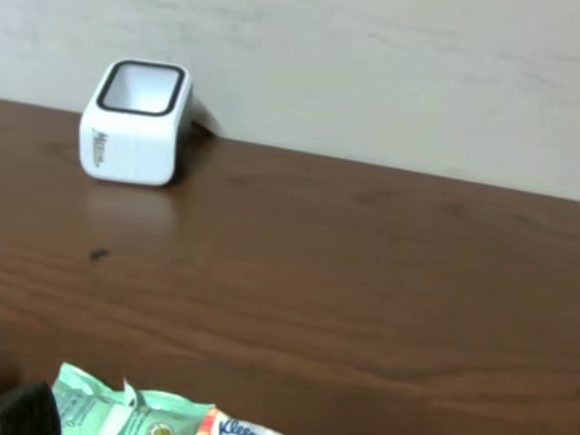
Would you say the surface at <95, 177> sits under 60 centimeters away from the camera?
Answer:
yes
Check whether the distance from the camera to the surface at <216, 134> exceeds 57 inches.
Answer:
no
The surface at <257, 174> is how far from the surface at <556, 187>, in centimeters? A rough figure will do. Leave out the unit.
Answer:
33
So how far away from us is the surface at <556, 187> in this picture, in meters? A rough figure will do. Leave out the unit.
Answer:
0.57
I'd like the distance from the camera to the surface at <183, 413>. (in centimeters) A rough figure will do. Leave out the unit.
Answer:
26
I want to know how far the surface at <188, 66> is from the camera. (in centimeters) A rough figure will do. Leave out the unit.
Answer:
59
